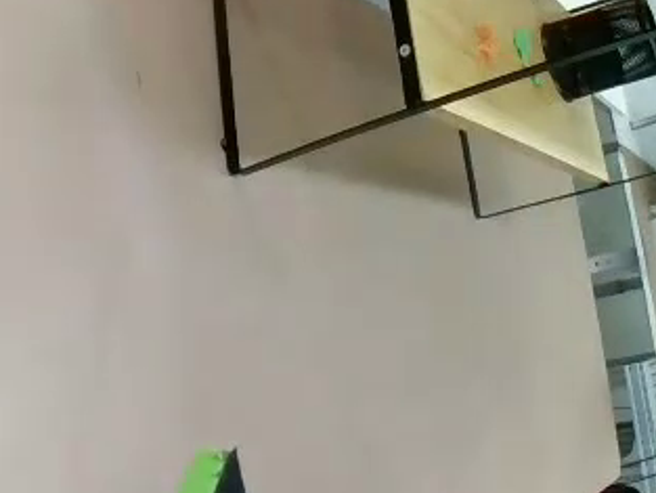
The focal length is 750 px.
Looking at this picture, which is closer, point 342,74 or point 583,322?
point 342,74

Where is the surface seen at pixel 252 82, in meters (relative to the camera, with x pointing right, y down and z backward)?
(-0.061, -0.127, -0.583)

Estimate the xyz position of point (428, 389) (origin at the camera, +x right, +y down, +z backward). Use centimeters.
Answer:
(9.1, 13.2, -68.4)

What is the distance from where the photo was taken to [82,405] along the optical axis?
389 mm

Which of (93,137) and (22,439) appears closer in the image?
(22,439)

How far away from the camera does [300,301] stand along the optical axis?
565 millimetres

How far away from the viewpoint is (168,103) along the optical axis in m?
0.50

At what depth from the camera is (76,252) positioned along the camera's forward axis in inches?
16.22

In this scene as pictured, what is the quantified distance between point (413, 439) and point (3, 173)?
1.374 feet

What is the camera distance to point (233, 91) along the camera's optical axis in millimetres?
562

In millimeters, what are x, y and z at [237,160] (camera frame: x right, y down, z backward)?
(-66, -62, -540)

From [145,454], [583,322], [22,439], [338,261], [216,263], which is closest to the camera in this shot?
[22,439]

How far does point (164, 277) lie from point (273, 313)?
0.10m

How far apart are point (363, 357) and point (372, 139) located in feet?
0.71

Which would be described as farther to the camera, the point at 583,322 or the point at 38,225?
the point at 583,322

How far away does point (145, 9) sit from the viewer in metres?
0.50

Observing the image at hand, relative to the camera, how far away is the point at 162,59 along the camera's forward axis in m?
0.51

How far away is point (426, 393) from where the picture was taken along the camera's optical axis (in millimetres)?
683

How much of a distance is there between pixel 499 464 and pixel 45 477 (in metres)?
0.54

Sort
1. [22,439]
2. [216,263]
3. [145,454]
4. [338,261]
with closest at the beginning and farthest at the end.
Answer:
[22,439], [145,454], [216,263], [338,261]

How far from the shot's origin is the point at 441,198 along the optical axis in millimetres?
804

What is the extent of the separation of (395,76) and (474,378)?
0.33 meters

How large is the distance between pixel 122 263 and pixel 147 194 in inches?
2.07
